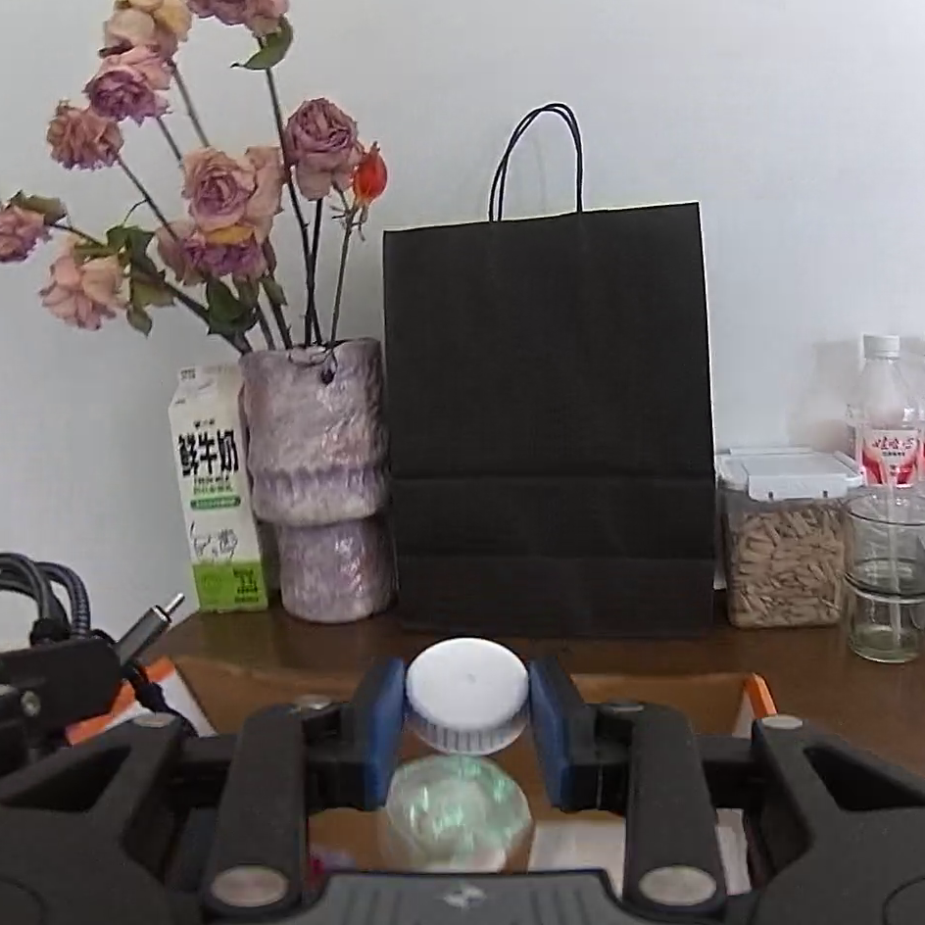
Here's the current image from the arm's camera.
If the milk carton at (207, 413) were pushed directly toward the centre of the photo, which way would it move in the image, right or left?
Answer:
right
Suppose the milk carton at (207, 413) gets bumped leftward in the photo. Does that move it toward the centre?
Answer:
no
